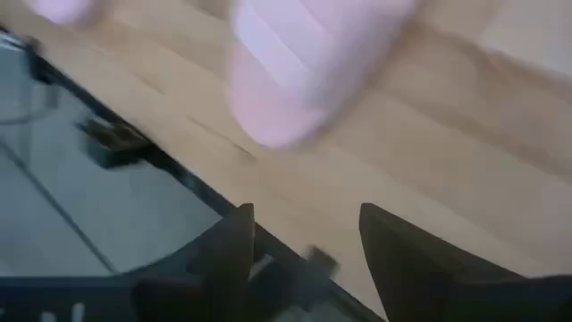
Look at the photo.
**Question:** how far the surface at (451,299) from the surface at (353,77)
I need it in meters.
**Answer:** 0.158m

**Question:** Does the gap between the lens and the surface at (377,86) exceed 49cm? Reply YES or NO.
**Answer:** NO

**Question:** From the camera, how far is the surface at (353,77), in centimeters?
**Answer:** 19.1cm

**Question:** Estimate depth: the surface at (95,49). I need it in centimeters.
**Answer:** 36.1cm

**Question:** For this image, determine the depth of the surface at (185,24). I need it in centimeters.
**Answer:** 27.9cm

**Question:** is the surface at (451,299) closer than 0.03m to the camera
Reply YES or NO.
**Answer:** NO

